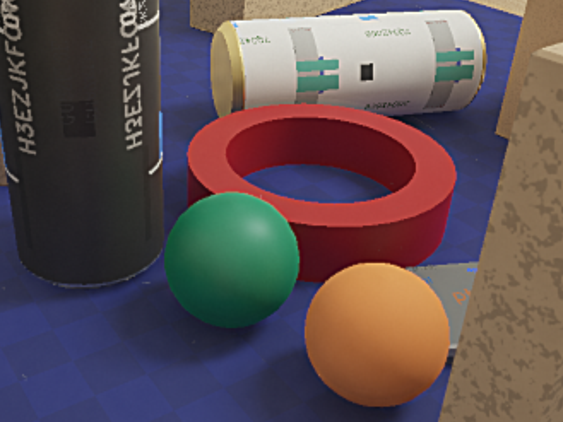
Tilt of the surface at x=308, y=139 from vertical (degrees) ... 0
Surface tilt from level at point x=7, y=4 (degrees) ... 90
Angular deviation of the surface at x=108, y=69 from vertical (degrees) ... 0
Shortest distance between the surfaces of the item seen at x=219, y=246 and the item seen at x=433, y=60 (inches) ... 4.0
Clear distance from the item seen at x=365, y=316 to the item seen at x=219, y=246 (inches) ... 0.4
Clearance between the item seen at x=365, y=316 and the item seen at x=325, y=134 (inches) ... 1.2
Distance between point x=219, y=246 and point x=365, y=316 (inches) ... 1.9
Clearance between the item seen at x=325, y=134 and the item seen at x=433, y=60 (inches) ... 0.3
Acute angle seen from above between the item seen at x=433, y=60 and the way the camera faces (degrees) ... 69
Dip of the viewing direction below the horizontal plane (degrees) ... 31
